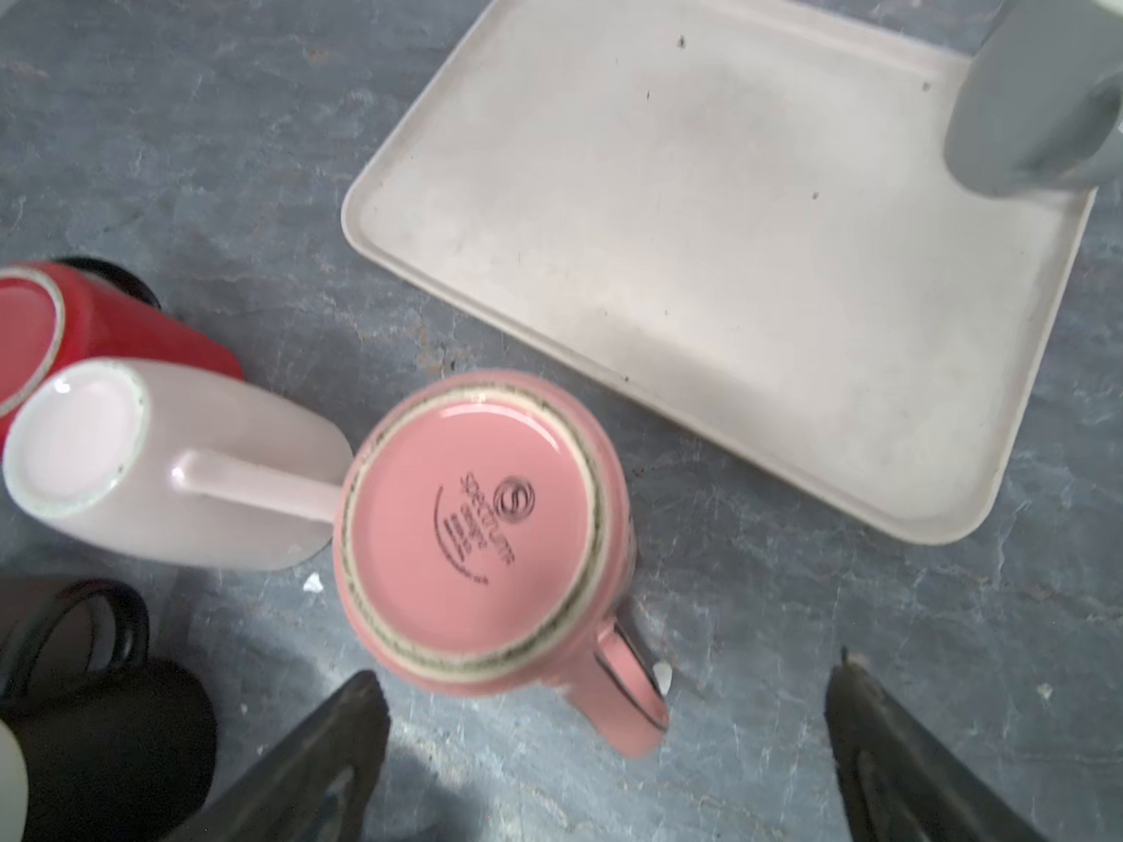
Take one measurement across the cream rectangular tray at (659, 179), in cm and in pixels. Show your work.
Real span: about 38.8 cm
Edges: (457, 48), (1040, 356)
Span in the image = sqrt((1040 - 457)^2 + (356 - 48)^2) = 659 px
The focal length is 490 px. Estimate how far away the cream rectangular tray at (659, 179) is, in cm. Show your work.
Distance from the camera = focal length * real span / span in the image = 490 * 38.8 / 659 = 28.8 cm
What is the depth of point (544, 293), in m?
0.284
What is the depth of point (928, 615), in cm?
22.5
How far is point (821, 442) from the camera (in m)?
0.248
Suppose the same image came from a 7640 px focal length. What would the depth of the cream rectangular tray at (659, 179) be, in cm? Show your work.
Distance from the camera = focal length * real span / span in the image = 7640 * 38.8 / 659 = 449.8 cm
